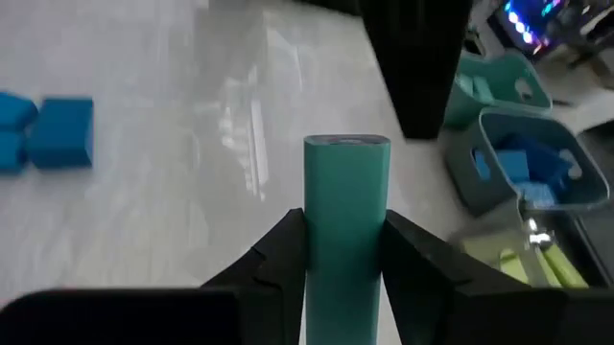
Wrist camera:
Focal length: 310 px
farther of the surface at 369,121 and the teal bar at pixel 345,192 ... The surface at 369,121.
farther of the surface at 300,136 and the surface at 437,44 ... The surface at 300,136.
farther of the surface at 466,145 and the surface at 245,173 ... The surface at 466,145.
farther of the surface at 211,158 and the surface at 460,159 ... The surface at 460,159.
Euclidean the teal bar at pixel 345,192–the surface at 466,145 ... 27.1 centimetres.
